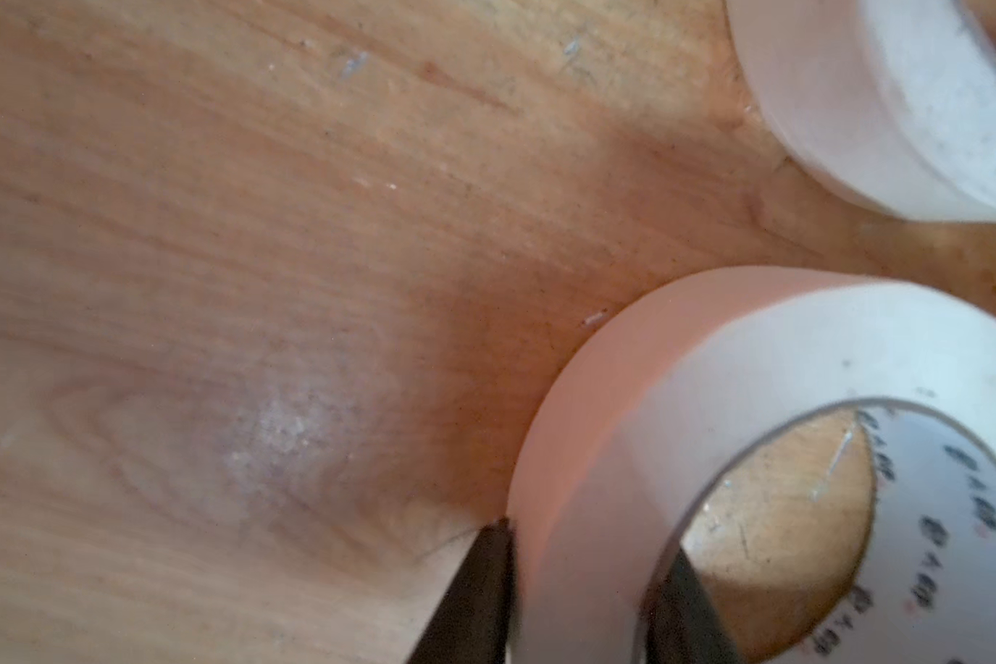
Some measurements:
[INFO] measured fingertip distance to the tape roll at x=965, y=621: 8.6 cm
